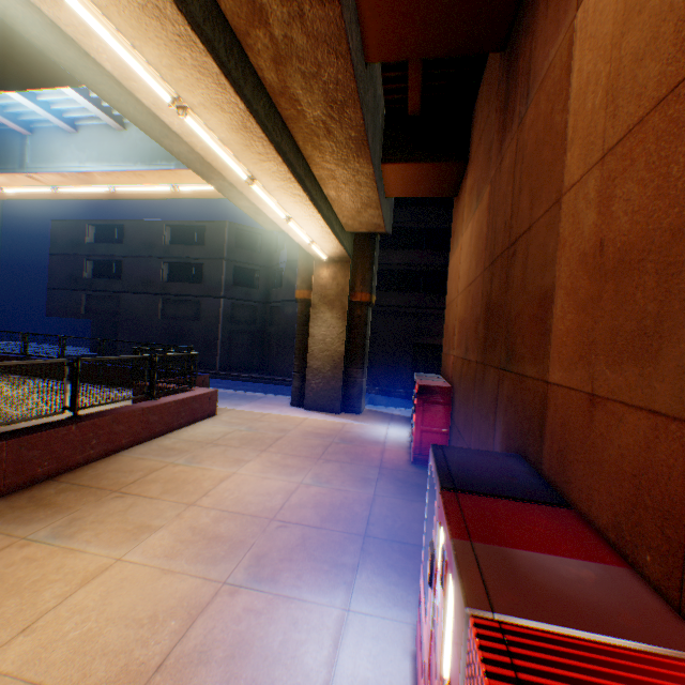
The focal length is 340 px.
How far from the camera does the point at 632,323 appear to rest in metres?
1.79

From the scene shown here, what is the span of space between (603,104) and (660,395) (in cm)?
195

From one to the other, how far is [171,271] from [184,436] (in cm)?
2318

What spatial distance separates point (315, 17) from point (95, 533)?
24.2 ft

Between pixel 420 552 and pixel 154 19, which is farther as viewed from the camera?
pixel 420 552

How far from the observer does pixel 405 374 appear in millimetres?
24594

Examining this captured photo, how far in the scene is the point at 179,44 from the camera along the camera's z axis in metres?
3.84

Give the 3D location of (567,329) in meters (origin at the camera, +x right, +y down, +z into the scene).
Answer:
(1.65, -0.10, 2.52)

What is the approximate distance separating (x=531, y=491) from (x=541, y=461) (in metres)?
0.44

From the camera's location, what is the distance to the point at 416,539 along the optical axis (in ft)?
17.4

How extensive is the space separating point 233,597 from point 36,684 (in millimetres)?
1679

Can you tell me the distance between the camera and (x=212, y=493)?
6.32m

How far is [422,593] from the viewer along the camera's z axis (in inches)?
125

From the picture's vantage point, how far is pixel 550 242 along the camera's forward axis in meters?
2.95

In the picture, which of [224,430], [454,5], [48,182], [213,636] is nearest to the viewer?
[213,636]

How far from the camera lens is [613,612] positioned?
136 cm

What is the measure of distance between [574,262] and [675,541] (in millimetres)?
1794

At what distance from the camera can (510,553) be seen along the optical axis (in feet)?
5.59

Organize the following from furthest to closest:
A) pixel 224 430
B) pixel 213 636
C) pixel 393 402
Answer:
pixel 393 402 > pixel 224 430 > pixel 213 636

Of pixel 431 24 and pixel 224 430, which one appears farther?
pixel 224 430

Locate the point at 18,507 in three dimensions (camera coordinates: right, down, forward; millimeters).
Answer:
(-5118, 2614, 5414)

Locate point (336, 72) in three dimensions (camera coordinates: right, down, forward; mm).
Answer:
(-84, -3853, 4883)

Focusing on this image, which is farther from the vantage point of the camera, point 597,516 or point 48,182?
point 48,182
